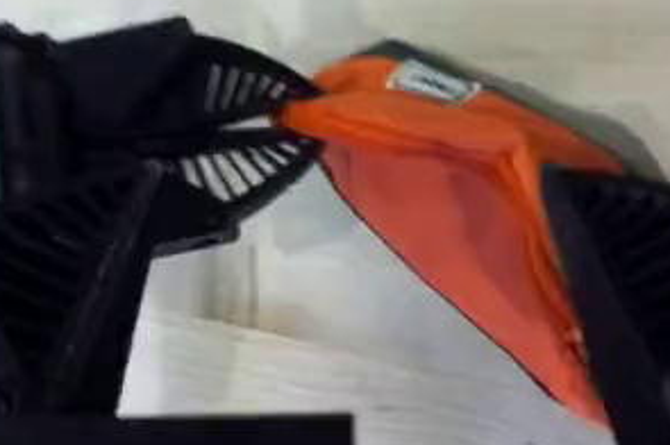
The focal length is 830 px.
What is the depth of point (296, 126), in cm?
33.6
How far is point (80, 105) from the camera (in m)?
0.318
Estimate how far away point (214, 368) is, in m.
0.474
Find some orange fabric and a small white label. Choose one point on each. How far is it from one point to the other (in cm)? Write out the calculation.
Orange fabric: at (434, 162), depth: about 32.0 cm
Small white label: at (419, 80), depth: about 35.6 cm
Gap in the image plane: about 3.3 cm
Depth gap = 35.6 - 32.0 = 3.6 cm
Distance = sqrt(gap in the image plane^2 + depth gap^2) = sqrt(3.3^2 + 3.6^2) = 4.9 cm
